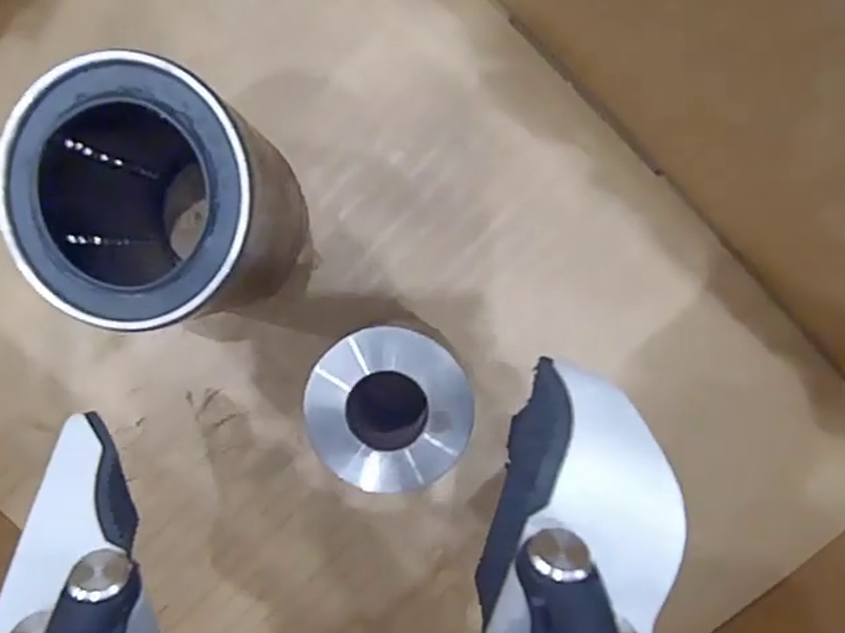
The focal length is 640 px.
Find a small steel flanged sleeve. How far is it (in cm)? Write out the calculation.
Location: (389, 428)
Endpoints: (304, 409), (474, 409)
Size in pixels = 474 - 304 = 170 px
Physical size ≈ 3.9 cm
Depth = focal length * physical size / size in pixels = 640 * 3.9 / 170 = 14.7 cm
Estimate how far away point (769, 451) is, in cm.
17.8
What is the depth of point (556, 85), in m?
0.167
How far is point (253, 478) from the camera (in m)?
0.201
